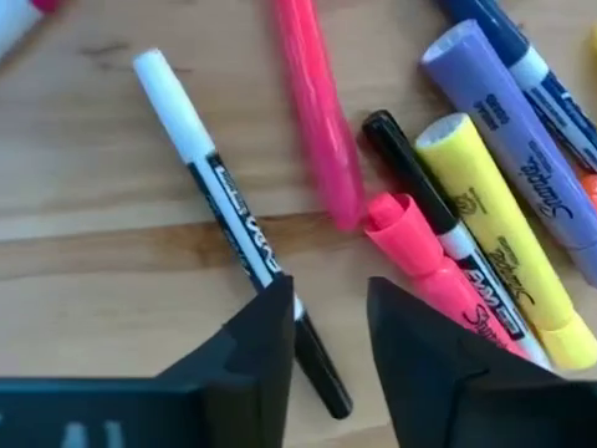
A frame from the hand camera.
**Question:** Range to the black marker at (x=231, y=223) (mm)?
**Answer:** From where the picture was taken, the black marker at (x=231, y=223) is about 118 mm away.

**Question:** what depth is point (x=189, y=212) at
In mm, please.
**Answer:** The estimated depth of point (x=189, y=212) from the camera is 125 mm.

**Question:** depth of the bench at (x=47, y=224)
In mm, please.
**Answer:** The range from the camera to the bench at (x=47, y=224) is 117 mm.

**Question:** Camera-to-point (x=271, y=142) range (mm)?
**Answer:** Point (x=271, y=142) sits 124 mm from the camera.

